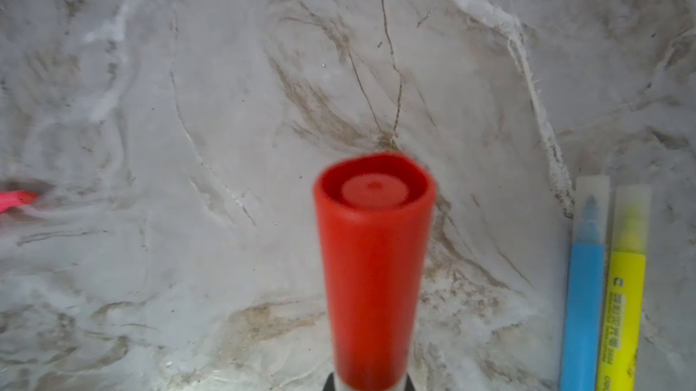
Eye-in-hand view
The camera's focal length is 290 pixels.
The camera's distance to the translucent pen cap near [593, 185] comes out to 6 inches.
